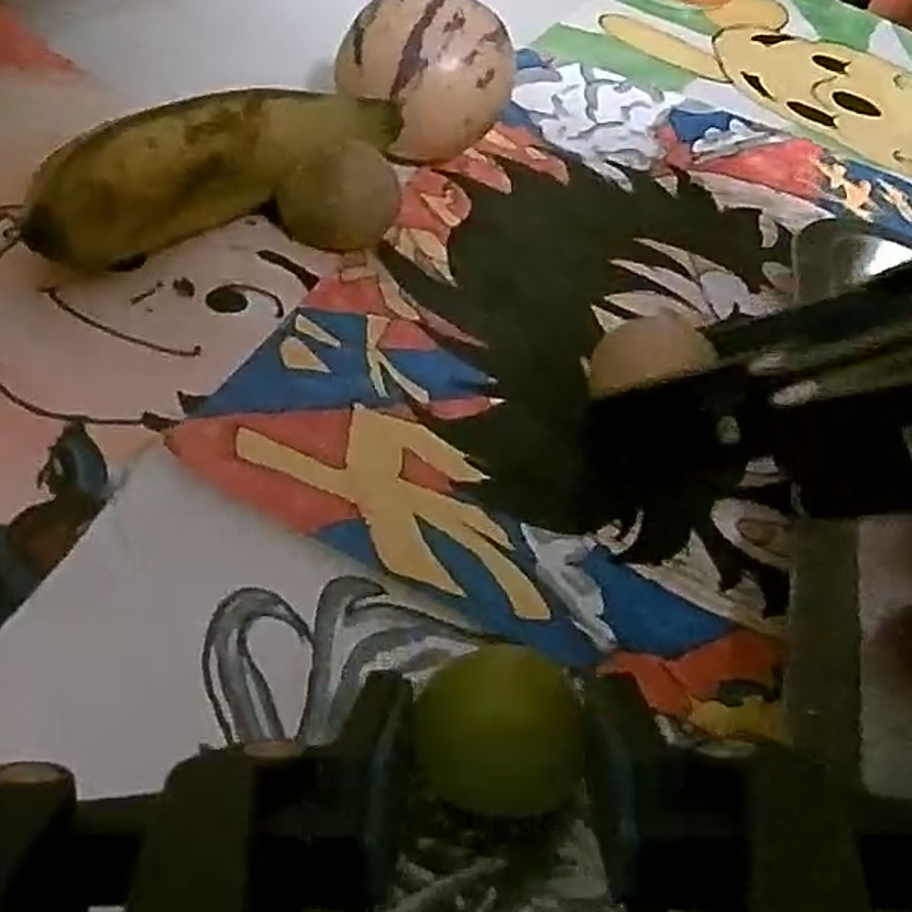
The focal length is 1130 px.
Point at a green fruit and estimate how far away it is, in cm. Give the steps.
Pixel: (495, 727)
Edges: (498, 644), (498, 820)
Span in pixels = 820 - 644 = 176 px
Physical span ~ 2.5 cm
Depth = focal length * physical span / span in pixels = 1130 * 2.5 / 176 = 16.1 cm
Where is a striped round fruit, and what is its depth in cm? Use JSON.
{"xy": [421, 70], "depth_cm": 29.1}
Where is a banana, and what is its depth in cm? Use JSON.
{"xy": [199, 176], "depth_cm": 24.9}
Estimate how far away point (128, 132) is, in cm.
23.4
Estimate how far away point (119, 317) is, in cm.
23.3
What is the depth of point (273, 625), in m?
0.179
